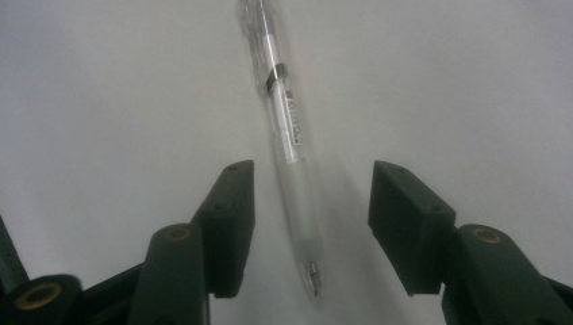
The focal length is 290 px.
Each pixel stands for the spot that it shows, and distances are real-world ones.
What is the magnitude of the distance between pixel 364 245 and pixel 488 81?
0.091 metres

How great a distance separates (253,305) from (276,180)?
2.03 inches

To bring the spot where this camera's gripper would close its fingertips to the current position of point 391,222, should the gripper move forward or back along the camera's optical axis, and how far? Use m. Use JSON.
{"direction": "back", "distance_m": 0.028}

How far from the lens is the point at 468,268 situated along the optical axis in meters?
0.059

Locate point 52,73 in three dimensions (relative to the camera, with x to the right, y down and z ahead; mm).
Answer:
(-112, -43, 140)

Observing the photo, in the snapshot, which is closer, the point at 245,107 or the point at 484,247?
the point at 484,247

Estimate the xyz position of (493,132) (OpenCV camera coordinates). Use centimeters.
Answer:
(8.9, -1.3, 12.5)

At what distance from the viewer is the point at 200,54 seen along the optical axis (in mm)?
137

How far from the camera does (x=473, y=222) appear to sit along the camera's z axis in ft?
0.393

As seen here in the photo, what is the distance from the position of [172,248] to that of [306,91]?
0.305 ft

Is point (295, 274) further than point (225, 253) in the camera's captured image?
Yes

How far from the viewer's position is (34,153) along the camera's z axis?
13.4 cm

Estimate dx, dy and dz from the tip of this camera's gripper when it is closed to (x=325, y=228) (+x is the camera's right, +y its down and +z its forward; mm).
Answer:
(7, 21, 10)

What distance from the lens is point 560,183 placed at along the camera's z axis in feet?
0.395

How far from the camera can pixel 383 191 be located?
0.088 metres

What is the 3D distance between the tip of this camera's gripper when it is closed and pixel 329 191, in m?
0.016

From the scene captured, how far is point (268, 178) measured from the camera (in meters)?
0.127

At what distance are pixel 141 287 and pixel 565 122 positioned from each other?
166mm

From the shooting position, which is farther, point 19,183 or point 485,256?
point 19,183

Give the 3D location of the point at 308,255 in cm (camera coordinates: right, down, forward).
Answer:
(0.9, 3.7, 11.8)

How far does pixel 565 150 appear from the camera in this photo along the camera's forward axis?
122 mm

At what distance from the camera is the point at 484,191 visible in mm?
121

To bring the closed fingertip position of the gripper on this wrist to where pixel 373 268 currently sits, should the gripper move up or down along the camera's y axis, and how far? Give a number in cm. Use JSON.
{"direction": "down", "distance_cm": 3.6}

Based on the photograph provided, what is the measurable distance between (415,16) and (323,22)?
0.042m

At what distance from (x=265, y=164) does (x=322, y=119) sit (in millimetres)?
32
